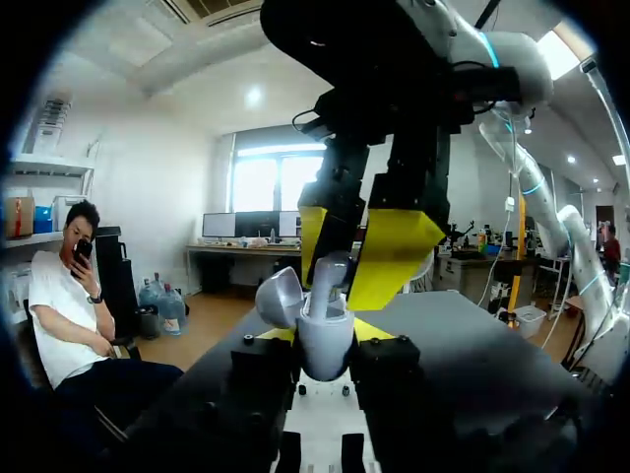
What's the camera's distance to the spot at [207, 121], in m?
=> 2.29
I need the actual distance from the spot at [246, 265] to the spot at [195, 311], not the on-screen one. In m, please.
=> 1.14
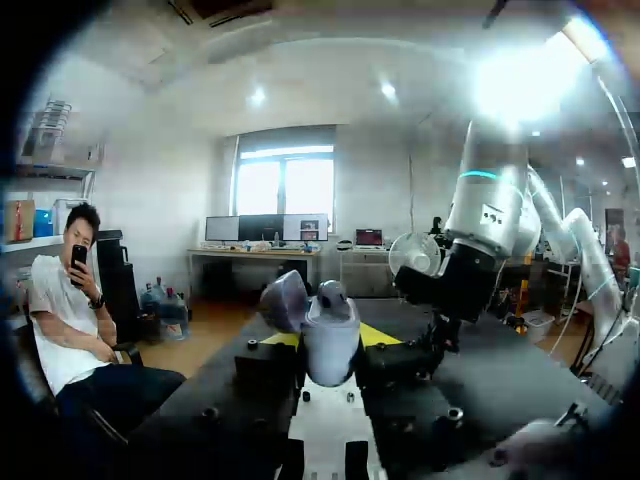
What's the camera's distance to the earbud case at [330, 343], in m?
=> 0.09
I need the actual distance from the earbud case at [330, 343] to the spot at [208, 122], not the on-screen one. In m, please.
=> 3.27
